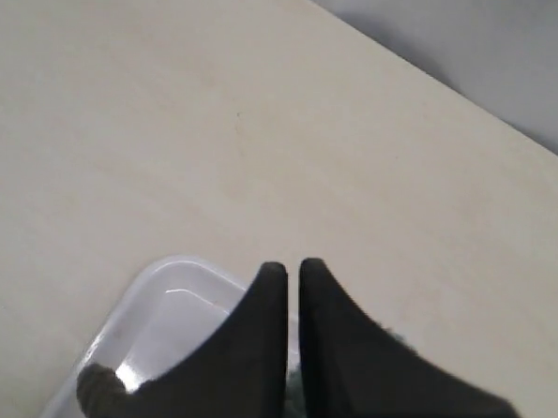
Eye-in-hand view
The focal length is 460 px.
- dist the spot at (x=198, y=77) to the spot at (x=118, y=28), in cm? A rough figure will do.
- about 7 cm
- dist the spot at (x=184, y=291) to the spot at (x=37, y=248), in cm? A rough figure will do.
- about 9 cm
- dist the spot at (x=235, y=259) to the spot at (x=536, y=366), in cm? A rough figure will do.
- about 23 cm
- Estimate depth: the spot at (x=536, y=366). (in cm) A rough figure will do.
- about 34 cm
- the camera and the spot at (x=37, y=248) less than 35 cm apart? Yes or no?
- yes
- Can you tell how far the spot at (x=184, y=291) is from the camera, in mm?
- about 286 mm
